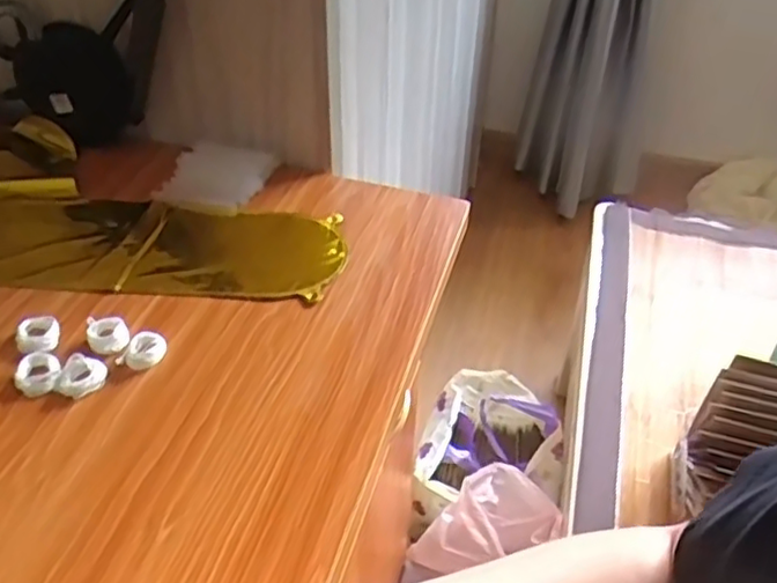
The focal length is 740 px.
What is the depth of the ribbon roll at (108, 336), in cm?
53.7
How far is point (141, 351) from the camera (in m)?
0.52
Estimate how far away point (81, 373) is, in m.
0.50
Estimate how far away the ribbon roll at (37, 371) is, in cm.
50.7
